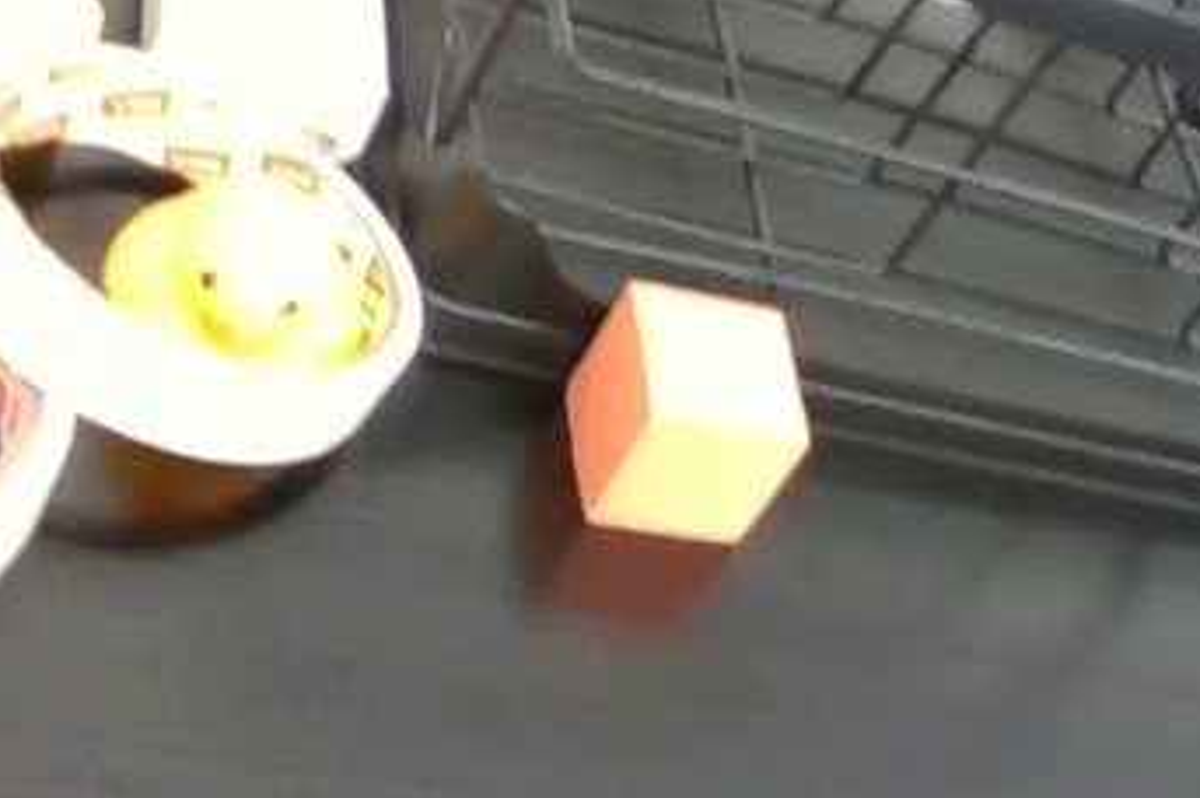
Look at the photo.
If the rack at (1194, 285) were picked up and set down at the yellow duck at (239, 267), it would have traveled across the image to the left.
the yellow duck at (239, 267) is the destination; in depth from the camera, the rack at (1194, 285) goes closer
